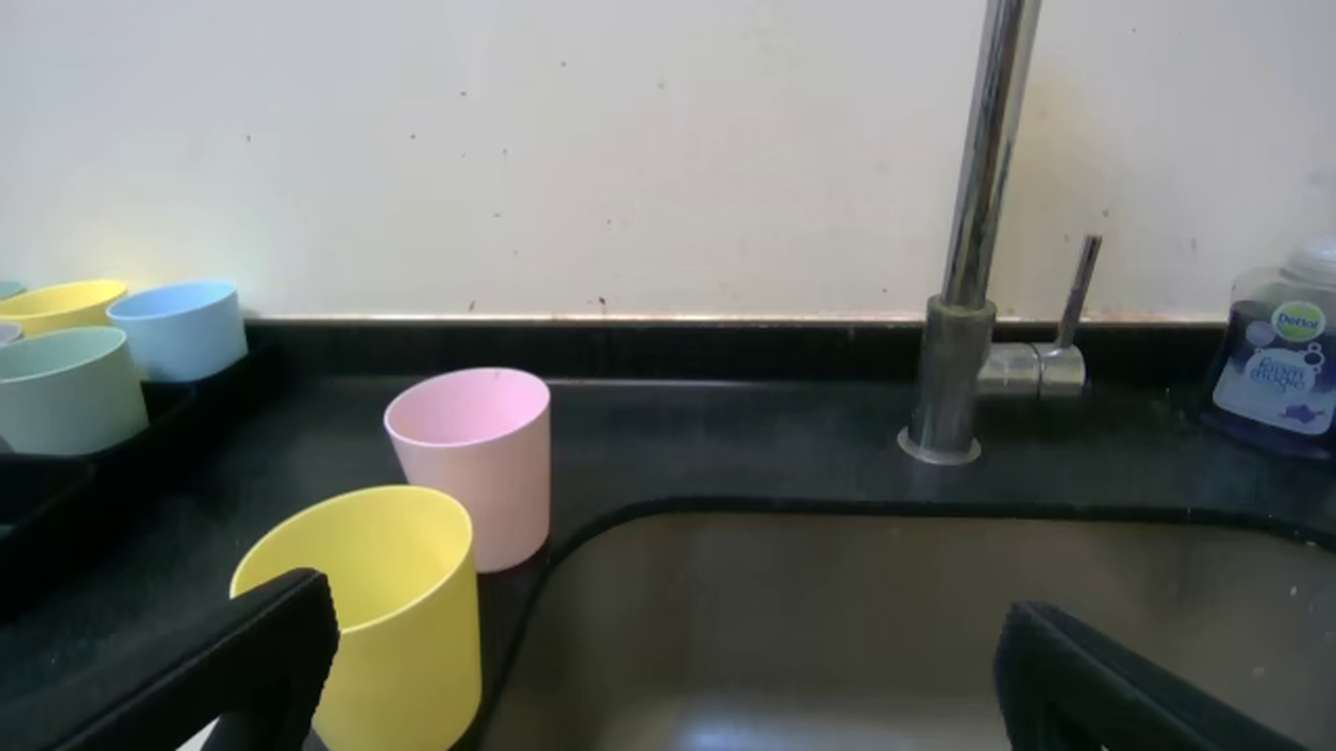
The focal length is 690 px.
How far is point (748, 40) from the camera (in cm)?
41.8
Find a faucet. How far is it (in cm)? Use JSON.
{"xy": [971, 232], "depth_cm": 36.5}
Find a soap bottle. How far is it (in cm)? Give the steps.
Location: (1278, 355)
Opposite edges: (1271, 268), (1271, 449)
Apparent span = 449 − 268 = 181 px
Real span ≈ 11.1 cm
Distance = focal length × real span ÷ apparent span = 690 × 11.1 ÷ 181 = 42.3 cm
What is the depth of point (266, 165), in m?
0.477
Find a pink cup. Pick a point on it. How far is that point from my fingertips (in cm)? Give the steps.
Where the fingertips would meet: pixel (667, 624), depth ≈ 9.7 cm
Pink cup: pixel (476, 459), depth ≈ 30.0 cm
Forward = object depth − fingertip depth = 30.0 − 9.7 = 20.3 cm
Right of the fingertips ≈ -8.3 cm
Down from the fingertips ≈ 0.0 cm
Straight-line distance = √(forward² + right² + down²) = √(20.3² + (-8.3)² + 0.0²) = 21.9 cm
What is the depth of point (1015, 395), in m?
0.402
